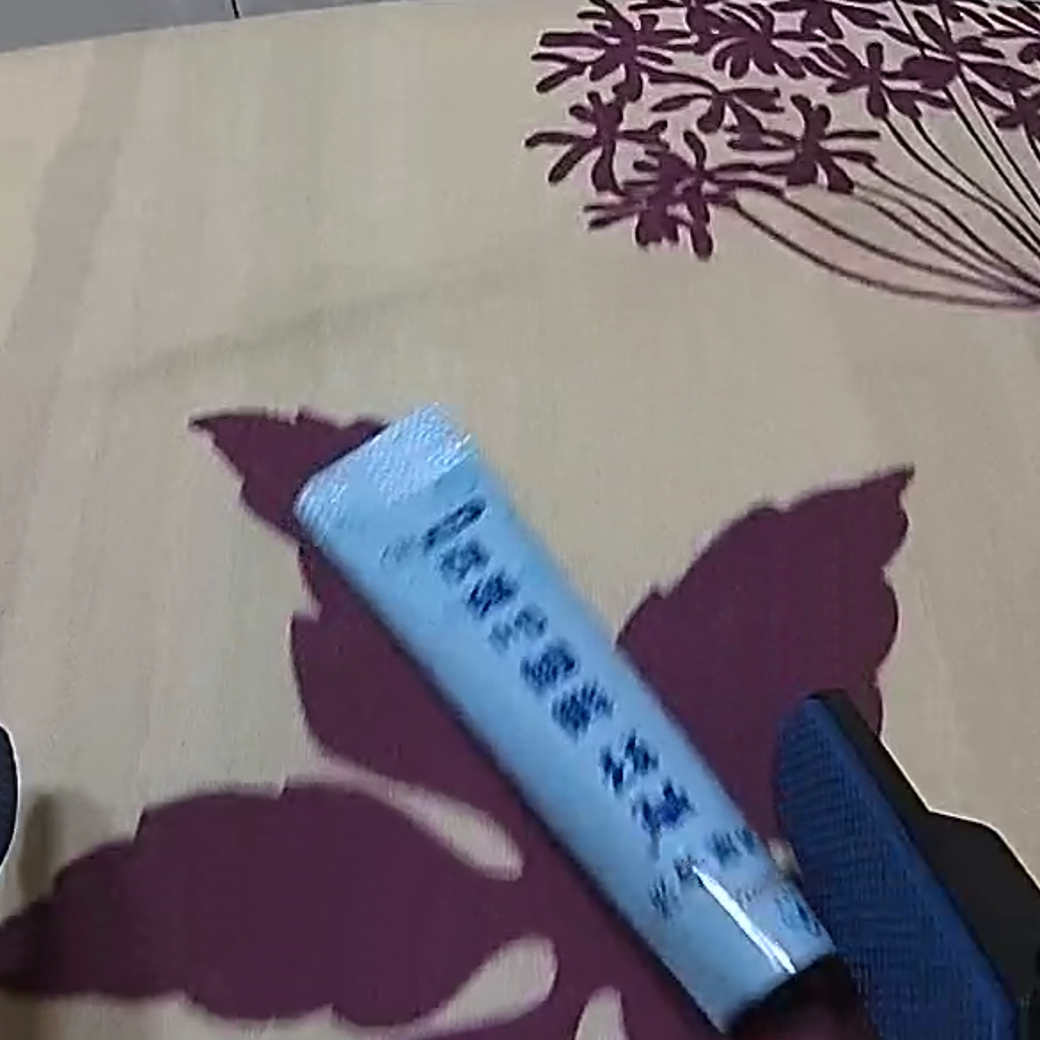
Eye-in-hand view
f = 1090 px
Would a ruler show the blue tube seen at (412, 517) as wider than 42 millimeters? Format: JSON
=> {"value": false}
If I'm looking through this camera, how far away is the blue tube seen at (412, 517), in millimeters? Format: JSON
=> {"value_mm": 133}
